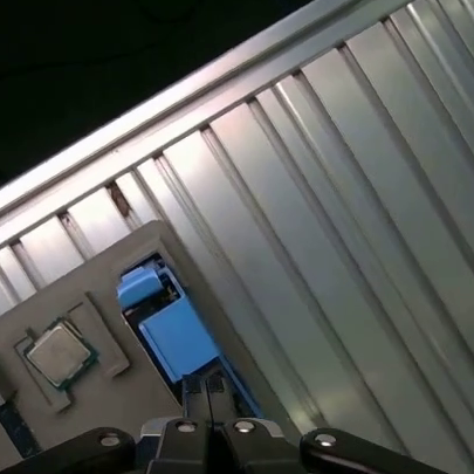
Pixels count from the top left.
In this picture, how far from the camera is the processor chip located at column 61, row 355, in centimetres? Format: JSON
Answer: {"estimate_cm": 30.9}
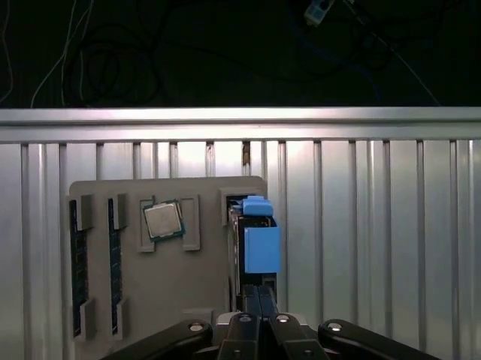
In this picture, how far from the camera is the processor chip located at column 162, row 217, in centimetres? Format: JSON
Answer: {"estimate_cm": 30.5}
